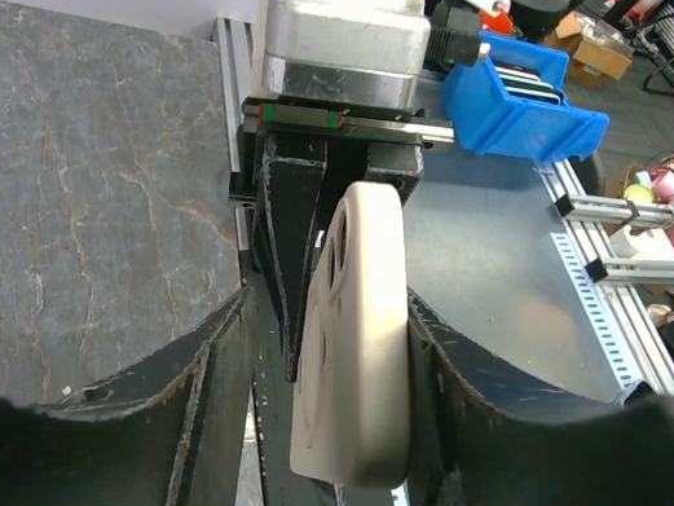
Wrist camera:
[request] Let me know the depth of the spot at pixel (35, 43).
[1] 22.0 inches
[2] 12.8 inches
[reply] [1]
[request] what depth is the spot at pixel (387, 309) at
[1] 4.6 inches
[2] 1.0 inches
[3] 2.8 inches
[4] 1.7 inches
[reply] [1]
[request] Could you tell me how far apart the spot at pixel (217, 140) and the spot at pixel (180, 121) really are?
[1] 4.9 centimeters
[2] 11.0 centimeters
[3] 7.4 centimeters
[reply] [1]
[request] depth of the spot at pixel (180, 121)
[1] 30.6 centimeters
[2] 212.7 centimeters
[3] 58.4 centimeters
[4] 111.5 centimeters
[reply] [3]
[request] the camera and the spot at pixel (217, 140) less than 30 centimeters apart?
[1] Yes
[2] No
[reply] [2]
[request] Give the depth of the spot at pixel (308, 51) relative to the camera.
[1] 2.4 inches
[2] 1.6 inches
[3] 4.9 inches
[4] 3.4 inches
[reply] [3]
